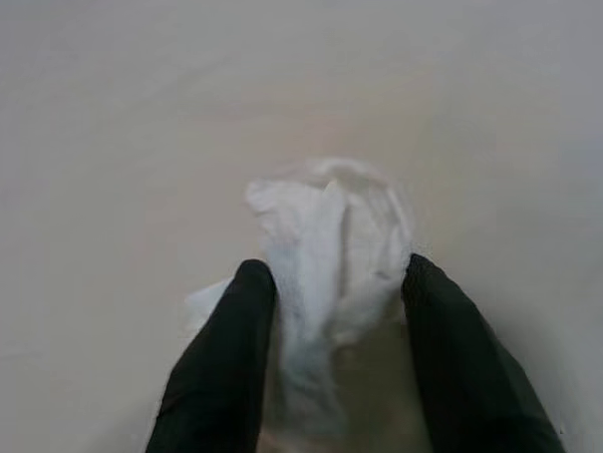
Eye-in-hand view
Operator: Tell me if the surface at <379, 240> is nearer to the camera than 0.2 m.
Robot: Yep
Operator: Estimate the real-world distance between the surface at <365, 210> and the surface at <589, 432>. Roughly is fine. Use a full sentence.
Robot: From the surface at <365, 210> to the surface at <589, 432> it is 0.07 m.
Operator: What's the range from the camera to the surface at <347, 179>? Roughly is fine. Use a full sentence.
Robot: Looking through the camera, the surface at <347, 179> is about 0.10 m away.
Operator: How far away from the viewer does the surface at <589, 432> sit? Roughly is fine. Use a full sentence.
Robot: From the lens, the surface at <589, 432> is about 0.09 m away.
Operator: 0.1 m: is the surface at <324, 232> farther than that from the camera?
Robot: Nope
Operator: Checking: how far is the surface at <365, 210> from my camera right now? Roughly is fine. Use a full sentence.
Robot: The range from the camera to the surface at <365, 210> is 0.09 m.
